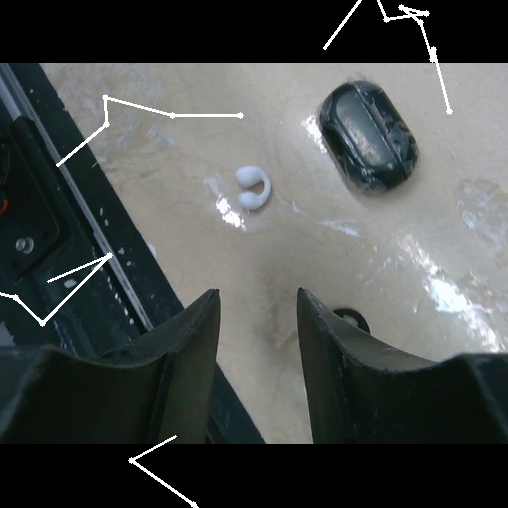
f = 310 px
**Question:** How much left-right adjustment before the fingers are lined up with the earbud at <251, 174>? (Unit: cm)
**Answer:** 0.4 centimetres left.

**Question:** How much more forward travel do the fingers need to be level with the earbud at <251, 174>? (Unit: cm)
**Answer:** About 9.0 centimetres.

